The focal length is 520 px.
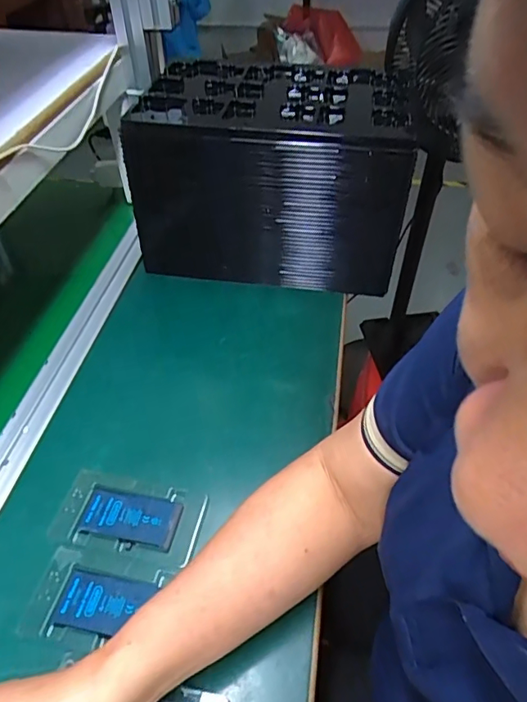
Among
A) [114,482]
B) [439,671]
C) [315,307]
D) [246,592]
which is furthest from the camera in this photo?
[315,307]

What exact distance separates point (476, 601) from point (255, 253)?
0.532 meters

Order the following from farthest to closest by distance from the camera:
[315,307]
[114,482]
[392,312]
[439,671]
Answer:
[392,312] > [315,307] > [114,482] > [439,671]

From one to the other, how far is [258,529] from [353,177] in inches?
16.80

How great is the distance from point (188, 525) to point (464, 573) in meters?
0.268

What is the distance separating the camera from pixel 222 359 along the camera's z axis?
62.5 cm

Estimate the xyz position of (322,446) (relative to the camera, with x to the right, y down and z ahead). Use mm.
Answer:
(49, 79, 436)

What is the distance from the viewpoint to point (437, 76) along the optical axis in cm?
75.9

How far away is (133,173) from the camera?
0.610 m

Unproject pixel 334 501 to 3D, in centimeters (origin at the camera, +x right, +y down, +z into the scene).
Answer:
(5.3, 11.3, 39.5)

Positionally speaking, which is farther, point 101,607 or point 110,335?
point 110,335

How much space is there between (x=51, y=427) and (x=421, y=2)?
2.344 ft

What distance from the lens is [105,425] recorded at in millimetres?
547

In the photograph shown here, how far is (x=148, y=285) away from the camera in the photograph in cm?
72.4

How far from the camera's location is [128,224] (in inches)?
31.73

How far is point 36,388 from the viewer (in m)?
0.580

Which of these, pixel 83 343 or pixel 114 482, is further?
pixel 83 343

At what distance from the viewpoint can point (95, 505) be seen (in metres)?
0.480

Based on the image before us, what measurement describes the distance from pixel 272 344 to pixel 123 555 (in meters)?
0.292

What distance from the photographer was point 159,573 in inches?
17.15

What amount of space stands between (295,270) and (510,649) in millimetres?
539

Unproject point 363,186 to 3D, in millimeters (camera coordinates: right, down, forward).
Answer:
(122, -200, 639)
